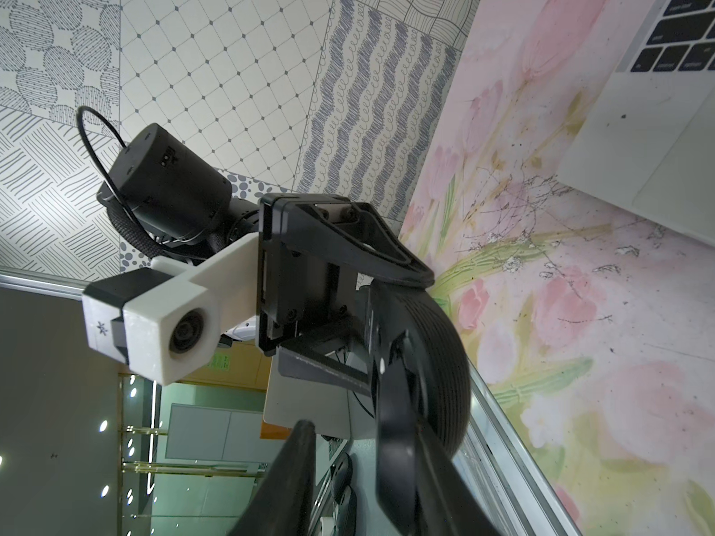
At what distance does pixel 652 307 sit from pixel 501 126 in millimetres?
290

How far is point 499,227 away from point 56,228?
85.4 cm

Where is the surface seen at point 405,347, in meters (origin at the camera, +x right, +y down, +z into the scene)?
(0.017, 0.027, 0.109)

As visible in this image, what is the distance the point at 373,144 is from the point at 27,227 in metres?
0.745

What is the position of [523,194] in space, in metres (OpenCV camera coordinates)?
(0.197, -0.081, 0.354)

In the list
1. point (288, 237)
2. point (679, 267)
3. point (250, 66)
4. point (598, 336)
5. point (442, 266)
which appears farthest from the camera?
point (250, 66)

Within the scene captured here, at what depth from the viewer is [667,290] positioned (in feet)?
0.690

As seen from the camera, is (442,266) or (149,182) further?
(442,266)

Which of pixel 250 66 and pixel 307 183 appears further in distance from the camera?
pixel 307 183

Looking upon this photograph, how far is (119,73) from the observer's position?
53.1cm

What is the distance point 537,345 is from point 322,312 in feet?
0.745

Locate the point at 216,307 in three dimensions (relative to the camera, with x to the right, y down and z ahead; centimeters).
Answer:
(-6.6, 1.7, 14.0)

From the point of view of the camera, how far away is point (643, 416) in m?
0.212

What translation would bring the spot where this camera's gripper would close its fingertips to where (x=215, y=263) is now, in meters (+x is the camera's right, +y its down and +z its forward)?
(-0.073, -0.051, 0.057)

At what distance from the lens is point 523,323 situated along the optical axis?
32.1 centimetres

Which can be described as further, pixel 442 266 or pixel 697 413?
pixel 442 266

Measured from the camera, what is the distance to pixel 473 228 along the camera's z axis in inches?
17.17

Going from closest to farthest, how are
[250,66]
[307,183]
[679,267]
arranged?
[679,267]
[250,66]
[307,183]

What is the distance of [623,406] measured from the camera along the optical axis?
0.734ft

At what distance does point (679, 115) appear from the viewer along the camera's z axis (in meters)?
0.214

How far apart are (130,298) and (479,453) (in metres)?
0.373

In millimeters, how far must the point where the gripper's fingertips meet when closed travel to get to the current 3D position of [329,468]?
820

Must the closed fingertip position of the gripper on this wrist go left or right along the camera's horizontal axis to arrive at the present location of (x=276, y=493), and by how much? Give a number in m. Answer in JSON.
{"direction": "left", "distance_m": 0.018}

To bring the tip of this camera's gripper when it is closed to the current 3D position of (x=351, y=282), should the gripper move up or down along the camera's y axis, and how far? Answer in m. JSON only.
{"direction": "up", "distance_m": 0.039}

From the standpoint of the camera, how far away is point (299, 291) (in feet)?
0.629

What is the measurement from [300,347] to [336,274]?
53 mm

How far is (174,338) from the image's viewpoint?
0.124 m
